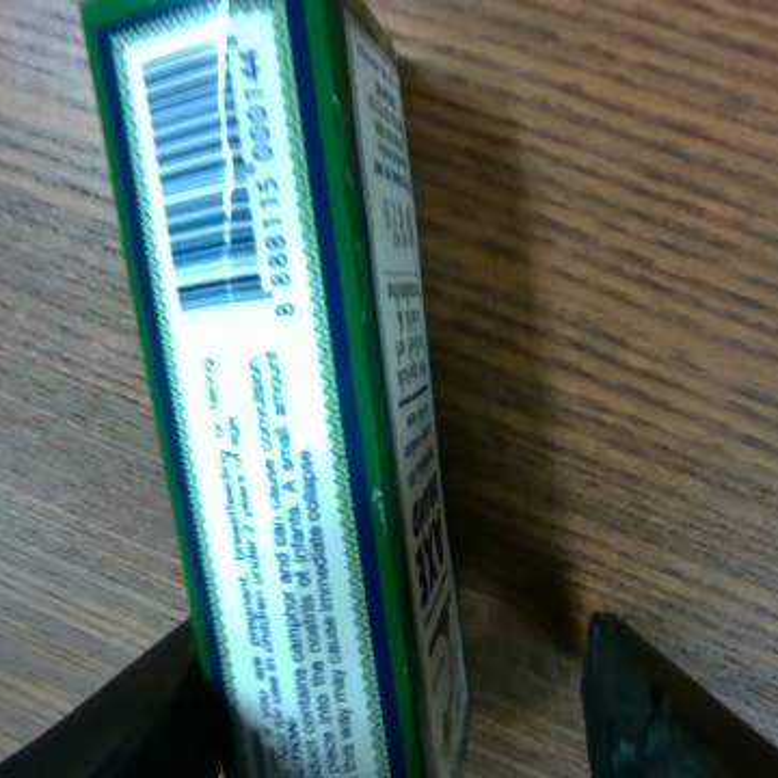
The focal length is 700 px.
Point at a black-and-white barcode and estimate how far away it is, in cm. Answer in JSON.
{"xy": [189, 85], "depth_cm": 6.2}
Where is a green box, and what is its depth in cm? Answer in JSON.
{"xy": [247, 85], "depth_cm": 6.1}
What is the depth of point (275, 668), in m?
0.070
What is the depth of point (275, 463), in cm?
6.7
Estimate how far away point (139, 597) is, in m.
0.114
